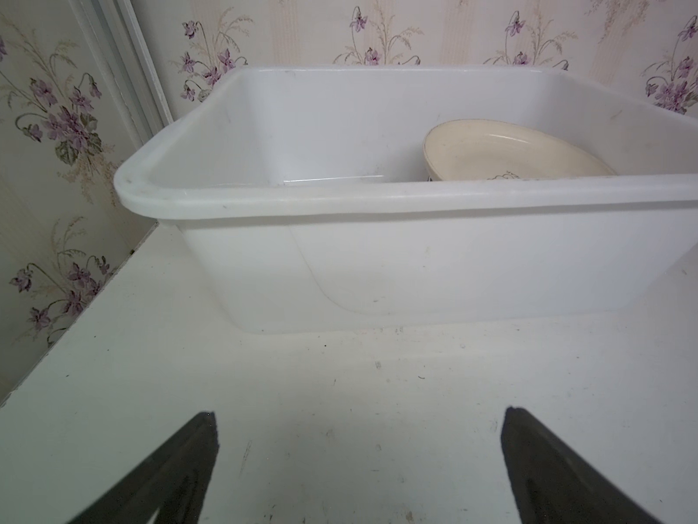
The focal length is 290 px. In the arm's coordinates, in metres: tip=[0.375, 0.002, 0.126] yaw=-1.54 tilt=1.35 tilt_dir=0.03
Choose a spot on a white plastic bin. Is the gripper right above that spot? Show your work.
White plastic bin: pixel (322, 249)
Spot straight below the gripper: (365, 519)
Error right in the image: about -0.024 m
Error up in the image: about 0.097 m
Image right, in the arm's axes = (cos(yaw), sin(yaw)) = (cos(-1.54), sin(-1.54)) = (0.031, -1.000)
Image up, in the arm's axes = (-sin(yaw), cos(yaw)) = (1.000, 0.031)
Move = error right * image right + error up * image up = -0.024 * (0.031, -1.000) + 0.097 * (1.000, 0.031) = (0.096, 0.027) m
Target = tip + move = (0.375, 0.002) + (0.096, 0.027) = (0.471, 0.029) m
Distance to move = sqrt(0.096^2 + 0.027^2) = 0.100 m
Lined up (within 0.02 m)? 0.100 >= 0.02, so no
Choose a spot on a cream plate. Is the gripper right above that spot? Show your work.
Cream plate: pixel (470, 149)
Spot straight below the gripper: (365, 519)
Error right in the image: about 0.126 m
Error up in the image: about 0.299 m
Image right, in the arm's axes = (cos(yaw), sin(yaw)) = (cos(-1.54), sin(-1.54)) = (0.031, -1.000)
Image up, in the arm's axes = (-sin(yaw), cos(yaw)) = (1.000, 0.031)
Move = error right * image right + error up * image up = 0.126 * (0.031, -1.000) + 0.299 * (1.000, 0.031) = (0.303, -0.117) m
Target = tip + move = (0.375, 0.002) + (0.303, -0.117) = (0.678, -0.115) m
Distance to move = sqrt(0.303^2 + (-0.117)^2) = 0.325 m
Lined up (within 0.02 m)? 0.325 >= 0.02, so no
